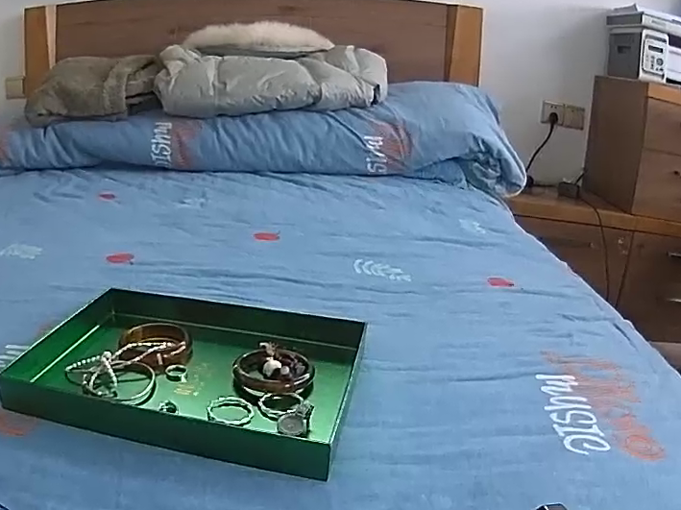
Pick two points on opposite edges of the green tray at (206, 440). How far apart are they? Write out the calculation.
Actual size ≈ 30.6 cm
Edges: (37, 340), (347, 402)
Size in the image = √((347 - 37)² + (402 - 340)²) = 316 px
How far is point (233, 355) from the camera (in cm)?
60.0
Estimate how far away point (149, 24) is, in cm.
177.2
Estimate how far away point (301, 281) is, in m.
0.80
